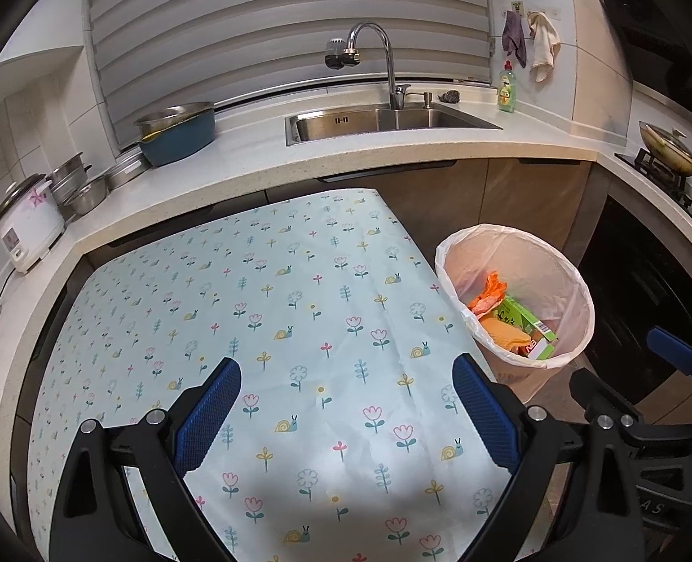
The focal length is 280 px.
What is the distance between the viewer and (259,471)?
17.8 centimetres

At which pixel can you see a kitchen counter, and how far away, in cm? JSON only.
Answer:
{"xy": [389, 153], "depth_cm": 48.5}

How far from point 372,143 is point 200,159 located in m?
0.455

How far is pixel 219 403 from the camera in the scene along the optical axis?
88 millimetres

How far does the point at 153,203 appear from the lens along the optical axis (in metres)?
0.445

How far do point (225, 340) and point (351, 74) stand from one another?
1042mm

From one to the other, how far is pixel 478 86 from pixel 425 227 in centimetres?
88.2

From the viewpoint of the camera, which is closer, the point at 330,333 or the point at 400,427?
the point at 400,427

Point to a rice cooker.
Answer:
[25,221]

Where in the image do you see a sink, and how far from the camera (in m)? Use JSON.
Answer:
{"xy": [380, 120], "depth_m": 0.869}

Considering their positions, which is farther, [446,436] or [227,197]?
[227,197]

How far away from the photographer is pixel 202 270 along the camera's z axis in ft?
1.233

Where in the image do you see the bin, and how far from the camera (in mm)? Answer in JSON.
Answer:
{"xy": [568, 279], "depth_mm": 328}

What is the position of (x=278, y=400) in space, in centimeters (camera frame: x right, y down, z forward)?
(-6.0, 10.7, 22.6)

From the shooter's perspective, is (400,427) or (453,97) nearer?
(400,427)

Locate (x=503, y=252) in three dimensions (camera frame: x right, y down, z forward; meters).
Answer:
(0.267, -0.047, 0.413)

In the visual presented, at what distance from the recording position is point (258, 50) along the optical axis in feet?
2.301

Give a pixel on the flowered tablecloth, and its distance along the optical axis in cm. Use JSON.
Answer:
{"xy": [254, 310], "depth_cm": 30.7}

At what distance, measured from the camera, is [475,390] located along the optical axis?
3.49 inches

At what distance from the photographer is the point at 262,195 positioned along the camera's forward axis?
0.506 metres

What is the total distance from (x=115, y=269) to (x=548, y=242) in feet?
4.229

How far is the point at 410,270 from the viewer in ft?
1.066
